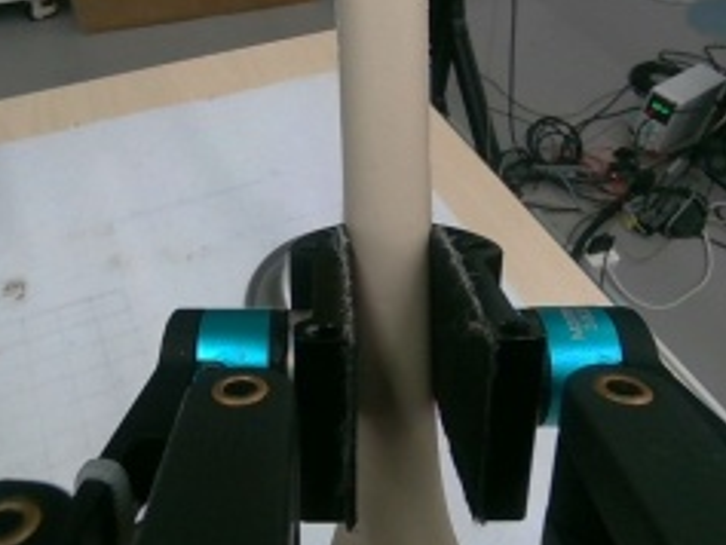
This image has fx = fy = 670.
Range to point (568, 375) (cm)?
Close to 7.1 centimeters.
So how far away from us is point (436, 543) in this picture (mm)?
Estimated at 114 millimeters.
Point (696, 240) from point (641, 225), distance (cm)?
It's about 12.2 centimeters.
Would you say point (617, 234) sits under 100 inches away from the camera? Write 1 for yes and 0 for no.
1
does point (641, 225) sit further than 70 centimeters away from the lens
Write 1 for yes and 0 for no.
1
